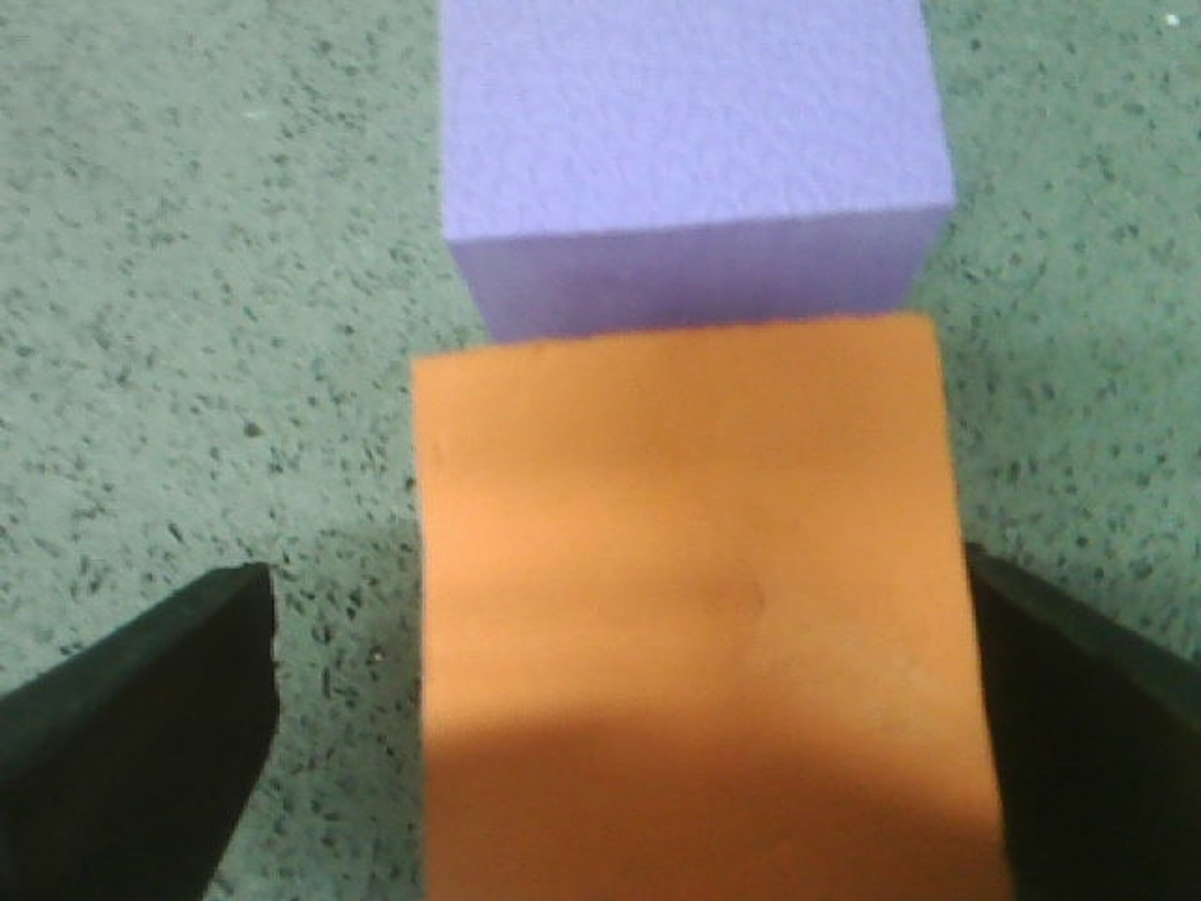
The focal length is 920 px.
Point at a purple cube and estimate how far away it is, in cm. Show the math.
Pixel: (661, 164)
Edge pixels: (443, 171), (949, 166)
Apparent size = √((949 - 443)² + (171 - 166)²) = 506 px
True size ≈ 6.0 cm
Depth = focal length × true size / apparent size = 920 × 6.0 / 506 = 10.9 cm
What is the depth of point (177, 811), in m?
0.079
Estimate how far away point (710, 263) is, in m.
0.117
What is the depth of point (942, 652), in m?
0.091
